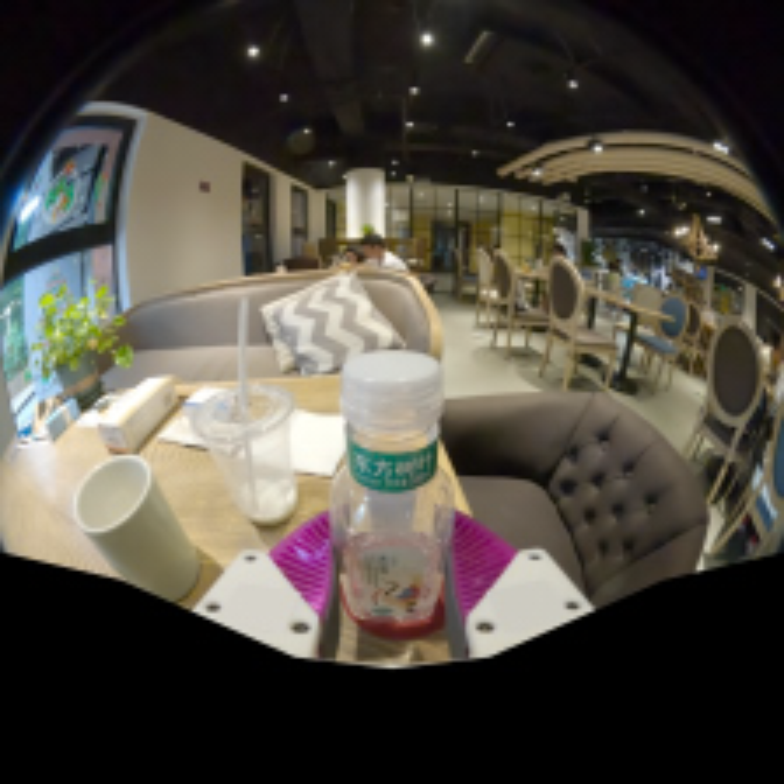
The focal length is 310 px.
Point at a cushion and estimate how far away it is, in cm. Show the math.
Position in the image: (337, 323)
Edge pixels: (293, 349), (374, 308)
Size in pixels = √((374 − 293)² + (349 − 308)²) = 91 px
Real size ≈ 35.2 cm
Distance from the camera = focal length × real size ÷ size in pixels = 310 × 35.2 ÷ 91 = 119.9 cm
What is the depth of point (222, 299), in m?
1.275
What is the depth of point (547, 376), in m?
2.397
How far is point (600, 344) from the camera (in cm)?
181.8
